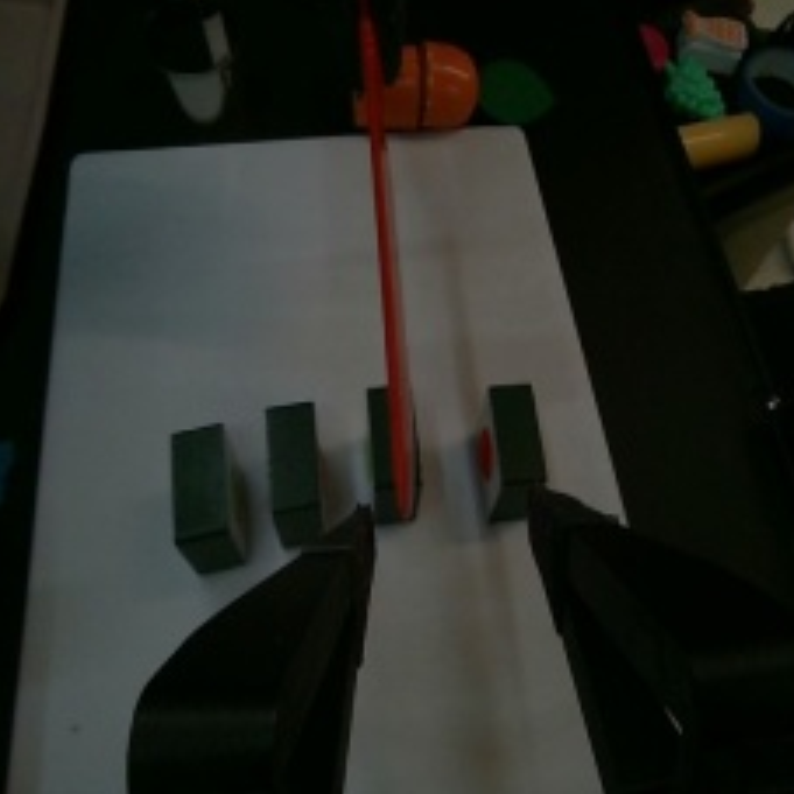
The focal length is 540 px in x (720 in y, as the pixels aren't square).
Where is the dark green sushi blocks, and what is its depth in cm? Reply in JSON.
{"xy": [302, 473], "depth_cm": 20.5}
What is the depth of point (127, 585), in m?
0.216
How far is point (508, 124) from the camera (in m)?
0.338
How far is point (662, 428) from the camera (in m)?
0.264
